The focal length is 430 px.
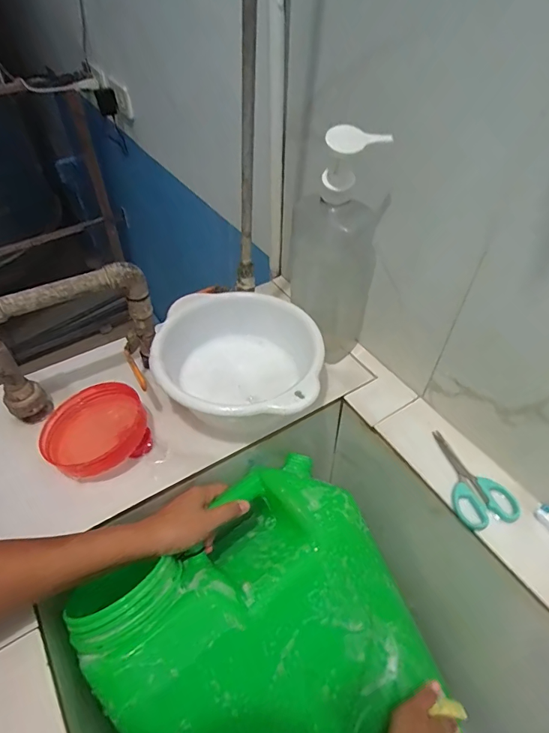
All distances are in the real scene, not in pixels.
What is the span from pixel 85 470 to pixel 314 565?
267 mm

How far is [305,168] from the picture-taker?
595 millimetres

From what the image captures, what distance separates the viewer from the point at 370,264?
1.804 feet

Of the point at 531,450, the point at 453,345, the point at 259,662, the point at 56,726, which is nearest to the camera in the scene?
the point at 56,726

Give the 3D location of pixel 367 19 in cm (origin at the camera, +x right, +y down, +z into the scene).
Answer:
(9.1, -34.2, 44.8)

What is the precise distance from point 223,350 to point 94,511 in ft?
0.846

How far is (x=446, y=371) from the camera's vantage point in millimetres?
520

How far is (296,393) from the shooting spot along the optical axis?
46.8 cm

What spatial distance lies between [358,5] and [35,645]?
686 millimetres

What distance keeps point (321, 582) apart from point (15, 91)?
1627mm

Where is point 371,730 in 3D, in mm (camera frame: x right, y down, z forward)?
(103, 387, 438)

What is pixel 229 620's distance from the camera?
1.284 ft

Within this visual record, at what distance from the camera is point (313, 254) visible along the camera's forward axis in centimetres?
56.7

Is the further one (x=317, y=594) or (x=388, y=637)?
(x=388, y=637)

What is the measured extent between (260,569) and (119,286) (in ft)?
1.162

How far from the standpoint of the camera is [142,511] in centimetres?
47.1

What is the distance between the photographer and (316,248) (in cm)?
55.9

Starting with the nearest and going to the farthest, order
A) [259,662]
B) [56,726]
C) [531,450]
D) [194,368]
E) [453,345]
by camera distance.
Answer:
1. [56,726]
2. [259,662]
3. [531,450]
4. [453,345]
5. [194,368]

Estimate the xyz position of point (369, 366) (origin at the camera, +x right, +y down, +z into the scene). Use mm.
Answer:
(134, 2, 614)

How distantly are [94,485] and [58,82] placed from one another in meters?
1.370

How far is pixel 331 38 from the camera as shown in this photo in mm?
491

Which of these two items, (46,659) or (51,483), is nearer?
(46,659)

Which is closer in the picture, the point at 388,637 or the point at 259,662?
the point at 259,662
